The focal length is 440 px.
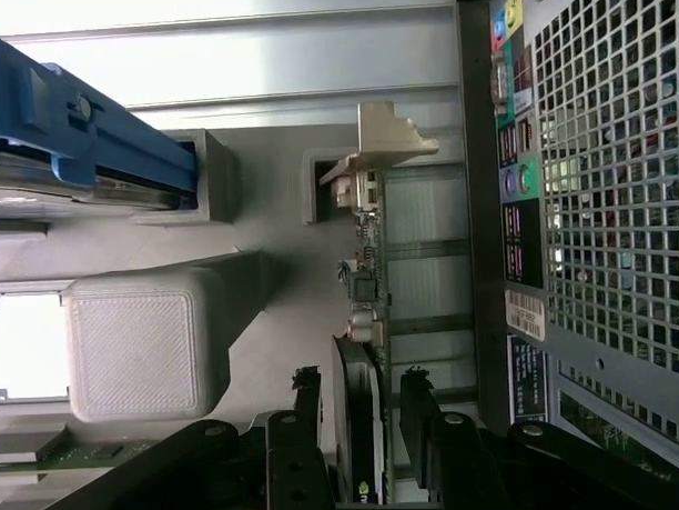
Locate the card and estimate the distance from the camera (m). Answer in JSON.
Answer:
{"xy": [366, 275], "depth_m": 0.157}

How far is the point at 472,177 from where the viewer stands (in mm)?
209

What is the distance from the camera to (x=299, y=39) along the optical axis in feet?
0.724

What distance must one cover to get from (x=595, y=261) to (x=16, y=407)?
260mm

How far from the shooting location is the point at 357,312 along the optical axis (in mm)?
157

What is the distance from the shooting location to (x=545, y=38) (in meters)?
0.161

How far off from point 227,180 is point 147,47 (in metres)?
0.085

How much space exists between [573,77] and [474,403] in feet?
0.534

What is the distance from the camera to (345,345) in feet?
0.549

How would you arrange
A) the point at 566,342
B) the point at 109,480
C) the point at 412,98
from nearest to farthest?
the point at 109,480
the point at 566,342
the point at 412,98

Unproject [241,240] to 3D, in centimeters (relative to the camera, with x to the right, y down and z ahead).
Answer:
(-5.0, -0.7, 22.2)

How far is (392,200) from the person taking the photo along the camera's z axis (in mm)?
226

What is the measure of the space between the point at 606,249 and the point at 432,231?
99 mm

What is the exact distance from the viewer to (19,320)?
0.204 meters

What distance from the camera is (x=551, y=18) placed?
15.4cm

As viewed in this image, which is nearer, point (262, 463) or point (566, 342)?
point (262, 463)

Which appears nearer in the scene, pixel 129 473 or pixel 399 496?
pixel 129 473

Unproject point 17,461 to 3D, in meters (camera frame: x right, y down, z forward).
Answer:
(-0.149, 0.095, 0.198)
